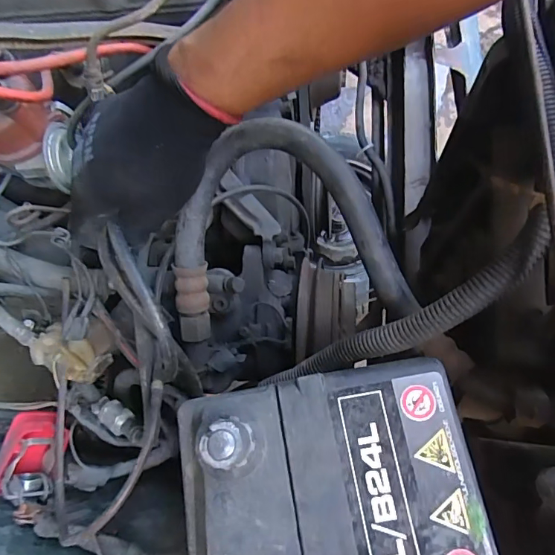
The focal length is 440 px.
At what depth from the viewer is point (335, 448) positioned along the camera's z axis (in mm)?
183

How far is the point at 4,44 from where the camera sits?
29.6 centimetres

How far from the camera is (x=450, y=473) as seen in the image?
0.176 m

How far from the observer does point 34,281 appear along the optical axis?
0.395 meters

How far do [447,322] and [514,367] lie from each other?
5.9 centimetres

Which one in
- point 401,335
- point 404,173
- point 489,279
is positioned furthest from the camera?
point 404,173

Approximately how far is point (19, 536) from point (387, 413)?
0.299 metres

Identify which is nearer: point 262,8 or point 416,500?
point 416,500

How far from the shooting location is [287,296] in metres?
0.405

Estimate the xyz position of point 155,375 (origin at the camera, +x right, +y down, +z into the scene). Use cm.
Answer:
(-8.8, 7.1, 32.2)

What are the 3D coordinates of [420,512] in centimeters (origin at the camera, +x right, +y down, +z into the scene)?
(5.6, 9.2, 17.4)

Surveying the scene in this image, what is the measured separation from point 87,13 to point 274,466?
42.6cm

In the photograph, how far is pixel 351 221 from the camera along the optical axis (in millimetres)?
312

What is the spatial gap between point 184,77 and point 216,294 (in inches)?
7.23

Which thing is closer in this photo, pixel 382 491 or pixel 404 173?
pixel 382 491

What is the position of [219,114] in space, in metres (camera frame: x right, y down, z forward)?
(-0.034, -0.095, 0.258)

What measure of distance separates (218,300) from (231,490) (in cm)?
21.3

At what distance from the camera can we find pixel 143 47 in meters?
0.362

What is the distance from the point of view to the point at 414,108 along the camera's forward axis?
68.4 cm

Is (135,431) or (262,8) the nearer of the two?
(262,8)

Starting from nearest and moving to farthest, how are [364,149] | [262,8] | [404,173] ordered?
[262,8], [404,173], [364,149]

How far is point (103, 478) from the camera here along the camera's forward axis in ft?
1.232

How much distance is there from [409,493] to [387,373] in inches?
1.86
